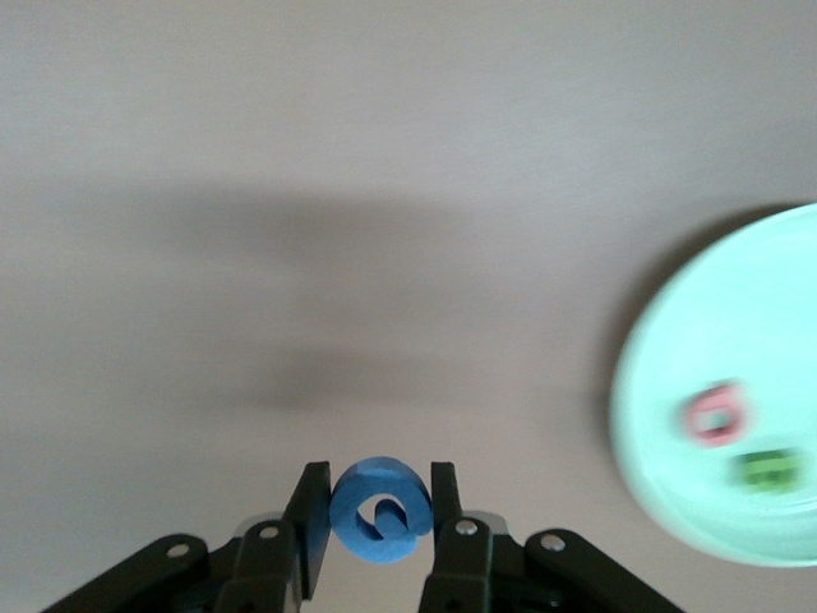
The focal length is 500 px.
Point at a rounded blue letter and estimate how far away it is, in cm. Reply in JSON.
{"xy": [379, 512], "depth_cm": 15.1}
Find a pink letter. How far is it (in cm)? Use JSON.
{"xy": [716, 415], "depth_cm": 26.9}
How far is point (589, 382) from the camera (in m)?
0.276
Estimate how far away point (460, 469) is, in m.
0.293
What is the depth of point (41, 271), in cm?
27.5
